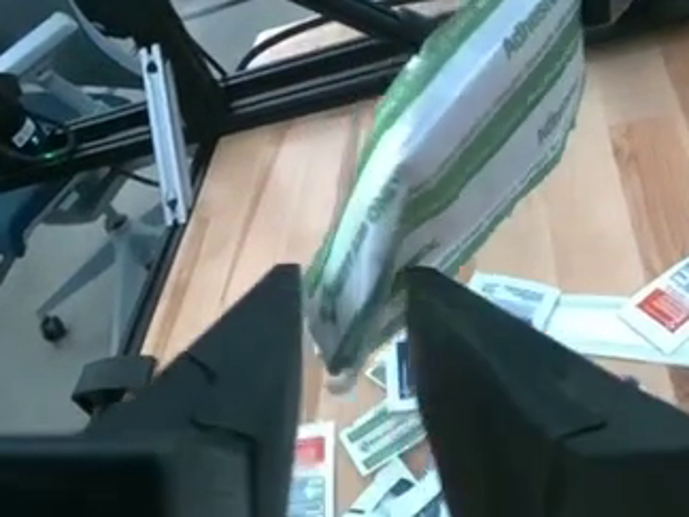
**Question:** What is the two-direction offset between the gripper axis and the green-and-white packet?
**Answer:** 1.8 cm to the right and 2.7 cm up

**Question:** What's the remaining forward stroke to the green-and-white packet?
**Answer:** 0.7 cm

